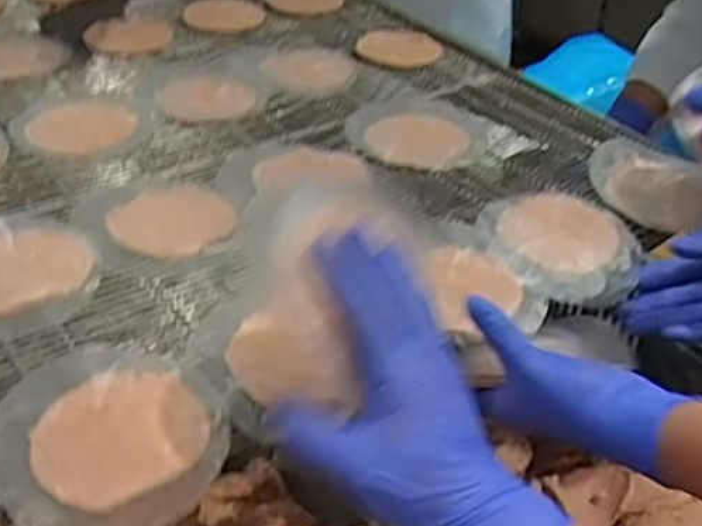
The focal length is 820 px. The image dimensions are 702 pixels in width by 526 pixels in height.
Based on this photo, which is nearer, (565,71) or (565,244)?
(565,244)

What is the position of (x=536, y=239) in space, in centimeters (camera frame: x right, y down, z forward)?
(13.8, -1.8, 61.0)

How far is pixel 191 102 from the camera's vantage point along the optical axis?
0.747 m

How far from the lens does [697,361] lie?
2.514ft

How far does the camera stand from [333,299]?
1.289 ft

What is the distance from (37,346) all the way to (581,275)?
1.199 feet

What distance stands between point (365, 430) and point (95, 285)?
9.58 inches

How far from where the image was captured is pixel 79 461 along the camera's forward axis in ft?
1.367

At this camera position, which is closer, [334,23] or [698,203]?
[698,203]

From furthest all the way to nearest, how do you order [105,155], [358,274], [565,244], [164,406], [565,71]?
[565,71], [105,155], [565,244], [164,406], [358,274]

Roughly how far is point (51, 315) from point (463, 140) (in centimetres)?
37.2

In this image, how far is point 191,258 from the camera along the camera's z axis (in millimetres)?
562

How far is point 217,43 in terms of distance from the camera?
0.866 meters

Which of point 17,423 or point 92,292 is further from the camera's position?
point 92,292

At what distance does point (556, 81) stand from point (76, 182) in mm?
1000

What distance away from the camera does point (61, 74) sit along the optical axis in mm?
786

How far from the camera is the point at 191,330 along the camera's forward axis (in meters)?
0.502

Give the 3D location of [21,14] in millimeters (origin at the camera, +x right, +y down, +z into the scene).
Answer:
(-358, -269, 897)

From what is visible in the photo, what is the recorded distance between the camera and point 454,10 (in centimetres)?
121.9

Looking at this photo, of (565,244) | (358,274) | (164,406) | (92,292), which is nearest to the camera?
(358,274)

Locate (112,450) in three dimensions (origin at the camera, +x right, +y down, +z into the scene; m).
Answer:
(-0.125, 0.098, 0.424)

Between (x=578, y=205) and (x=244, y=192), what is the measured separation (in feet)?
0.856

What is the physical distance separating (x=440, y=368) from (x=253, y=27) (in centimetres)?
62.4
